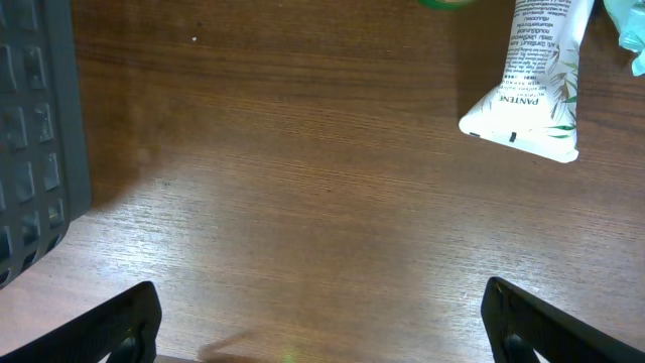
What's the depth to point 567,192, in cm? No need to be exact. 26 centimetres
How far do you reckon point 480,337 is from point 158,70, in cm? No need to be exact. 37 centimetres
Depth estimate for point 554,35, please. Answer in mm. 183 millimetres
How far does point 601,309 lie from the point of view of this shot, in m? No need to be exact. 0.29 metres
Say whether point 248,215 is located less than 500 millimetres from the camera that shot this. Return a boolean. true
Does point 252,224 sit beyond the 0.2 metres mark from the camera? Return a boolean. true
